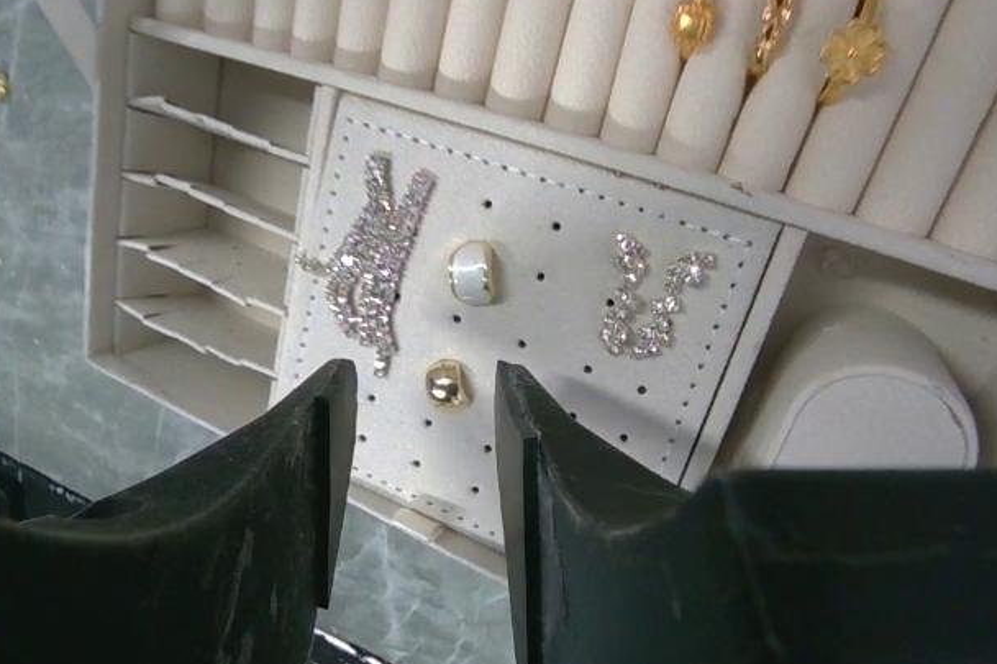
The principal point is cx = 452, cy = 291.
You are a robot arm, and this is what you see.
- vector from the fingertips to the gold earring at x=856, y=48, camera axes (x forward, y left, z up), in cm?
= [-2.7, -7.6, 6.1]
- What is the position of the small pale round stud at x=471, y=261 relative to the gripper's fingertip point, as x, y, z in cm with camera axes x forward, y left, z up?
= [1.0, -1.0, 2.5]
